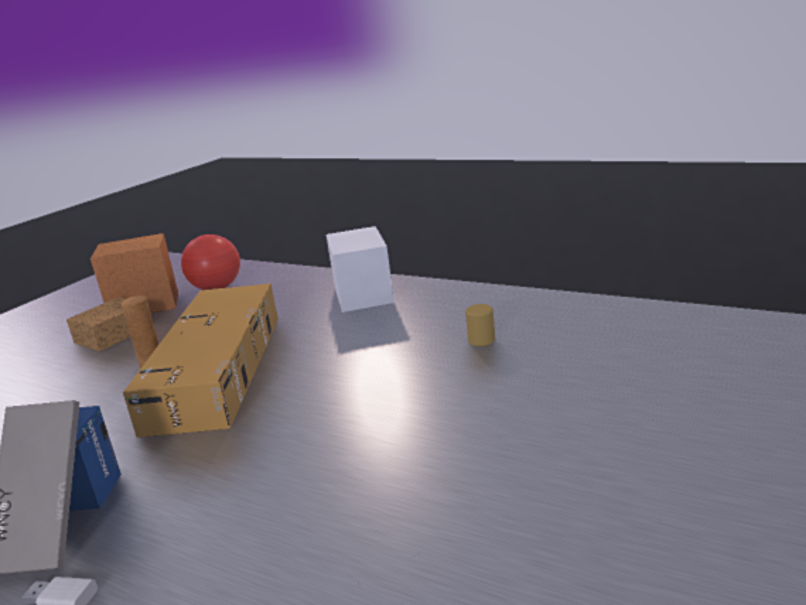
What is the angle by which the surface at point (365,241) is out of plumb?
approx. 90 deg

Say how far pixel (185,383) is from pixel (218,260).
approx. 291 mm

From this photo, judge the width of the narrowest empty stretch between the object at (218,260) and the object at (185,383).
approx. 80 mm

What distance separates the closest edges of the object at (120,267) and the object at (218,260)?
approx. 12 mm

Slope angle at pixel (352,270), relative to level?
approx. 90 deg

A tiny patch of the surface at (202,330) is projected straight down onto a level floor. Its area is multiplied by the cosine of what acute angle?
approx. 0 deg

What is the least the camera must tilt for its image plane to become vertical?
approx. 23 deg

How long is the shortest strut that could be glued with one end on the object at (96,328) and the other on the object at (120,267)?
approx. 7 mm

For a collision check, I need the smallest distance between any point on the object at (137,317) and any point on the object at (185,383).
approx. 22 mm

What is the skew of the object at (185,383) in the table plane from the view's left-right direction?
approx. 89 deg

